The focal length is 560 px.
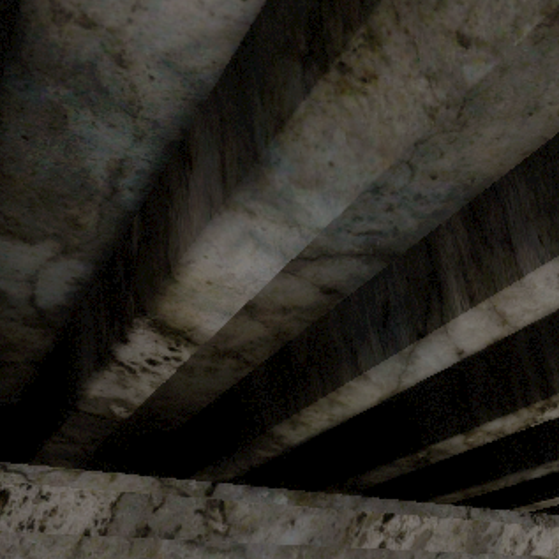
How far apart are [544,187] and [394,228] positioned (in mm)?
311

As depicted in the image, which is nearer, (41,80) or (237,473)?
(41,80)

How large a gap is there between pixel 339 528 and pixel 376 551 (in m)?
0.16

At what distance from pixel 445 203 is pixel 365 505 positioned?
0.93 metres

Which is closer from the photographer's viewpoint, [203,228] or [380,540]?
[203,228]

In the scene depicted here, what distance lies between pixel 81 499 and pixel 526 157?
1132mm

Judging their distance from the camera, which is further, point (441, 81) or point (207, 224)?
point (207, 224)

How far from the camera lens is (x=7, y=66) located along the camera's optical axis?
808mm

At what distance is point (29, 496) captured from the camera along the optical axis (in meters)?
1.30

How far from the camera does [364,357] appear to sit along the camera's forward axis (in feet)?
4.33

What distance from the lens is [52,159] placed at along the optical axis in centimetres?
98

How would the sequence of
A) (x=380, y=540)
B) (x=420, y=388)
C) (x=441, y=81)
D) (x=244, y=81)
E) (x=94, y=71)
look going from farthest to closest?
(x=420, y=388) → (x=380, y=540) → (x=94, y=71) → (x=244, y=81) → (x=441, y=81)

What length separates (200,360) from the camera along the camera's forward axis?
5.59ft

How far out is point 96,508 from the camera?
1.35 meters

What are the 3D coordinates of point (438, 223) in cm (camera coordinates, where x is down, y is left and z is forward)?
(-12, -32, 109)

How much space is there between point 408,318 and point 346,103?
0.67m

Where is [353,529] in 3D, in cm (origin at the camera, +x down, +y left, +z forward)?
(64, -21, 161)

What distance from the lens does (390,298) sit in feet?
4.04

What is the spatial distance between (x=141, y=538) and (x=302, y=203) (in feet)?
3.18

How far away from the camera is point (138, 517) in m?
1.40

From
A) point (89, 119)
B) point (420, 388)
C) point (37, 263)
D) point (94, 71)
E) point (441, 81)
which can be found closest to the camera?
point (441, 81)

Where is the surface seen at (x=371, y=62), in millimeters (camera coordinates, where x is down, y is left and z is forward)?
(-233, -98, 566)

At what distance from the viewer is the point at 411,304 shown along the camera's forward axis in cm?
118
